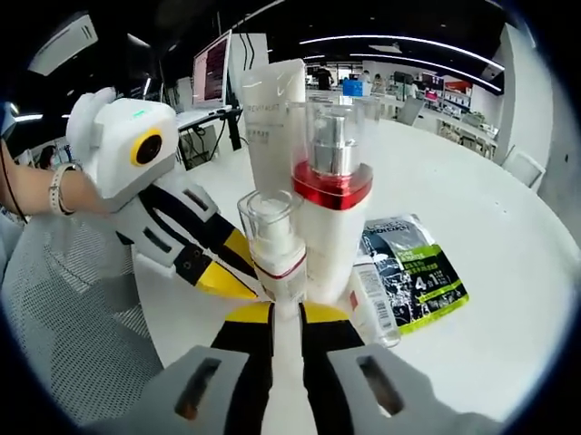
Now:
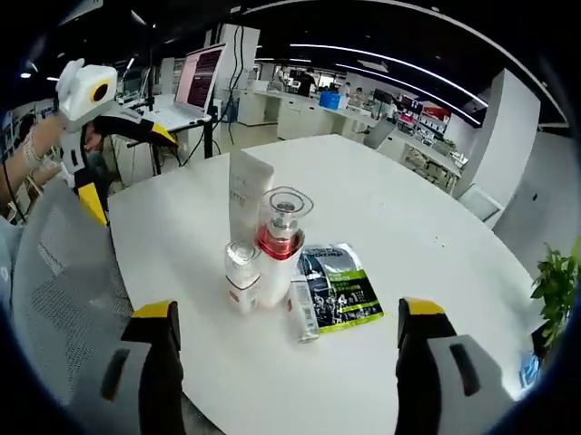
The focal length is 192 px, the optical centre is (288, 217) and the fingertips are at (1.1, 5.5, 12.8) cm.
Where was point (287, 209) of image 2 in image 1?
[337, 111]
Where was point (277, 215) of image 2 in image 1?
[319, 122]
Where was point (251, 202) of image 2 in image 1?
[279, 130]
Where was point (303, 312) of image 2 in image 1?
[375, 308]
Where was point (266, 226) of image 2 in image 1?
[306, 156]
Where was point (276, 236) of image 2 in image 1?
[325, 167]
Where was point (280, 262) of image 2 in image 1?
[337, 215]
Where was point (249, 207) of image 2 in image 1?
[276, 140]
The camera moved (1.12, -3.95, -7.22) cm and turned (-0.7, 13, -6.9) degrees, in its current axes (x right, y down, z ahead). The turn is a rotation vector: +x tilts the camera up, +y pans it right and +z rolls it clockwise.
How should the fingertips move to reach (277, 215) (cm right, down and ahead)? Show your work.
Match in image 1: (319, 122)
Lens distortion: small
With the camera's turn undone = (319, 122) rotated by (0.7, -13, 6.9) degrees = (287, 122)
Shift in y = 122 - 215 = -93 px
Pixels from centre = 122 - 217 = -95 px
Depth = (focal length · move down - pixels from centre · move ahead) / shift = (192 · (-3.95) - (-95) · (-7.22)) / (-93) = (-758.4 - 685.9) / (-93) = -1444.3 / (-93) = 15.5 cm
Right of the camera = (x - centre x) · depth / focal length = (277 - 288) · 15.5 / 192 = -0.9 cm
Down from the camera = (y - centre y) · depth / focal length = (215 - 217) · 15.5 / 192 = -0.2 cm
Offset = (right, down, depth) - fingertips = (-0.9, -0.2, 15.5) - (1.1, 5.5, 12.8) = (-2.0, -5.7, 2.7) cm
If I closed now, would that point be between the fingertips? no
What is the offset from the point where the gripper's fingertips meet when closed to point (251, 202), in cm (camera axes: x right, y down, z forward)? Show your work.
Match in image 1: (279, 130)
Lens distortion: small
With the camera's turn undone = (279, 130) rotated by (0.7, -13, 6.9) degrees = (245, 121)
Shift in y = 121 - 202 = -81 px
Pixels from centre = 121 - 217 = -96 px
Depth = (focal length · move down - pixels from centre · move ahead) / shift = (192 · (-3.95) - (-96) · (-7.22)) / (-81) = (-758.4 - 693.12) / (-81) = -1451.52 / (-81) = 17.9 cm
Right of the camera = (x - centre x) · depth / focal length = (251 - 288) · 17.9 / 192 = -3.4 cm
Down from the camera = (y - centre y) · depth / focal length = (202 - 217) · 17.9 / 192 = -1.4 cm
Offset = (right, down, depth) - fingertips = (-3.4, -1.4, 17.9) - (1.1, 5.5, 12.8) = (-4.5, -6.9, 5.1) cm
If I closed now, would that point be between the fingertips? no
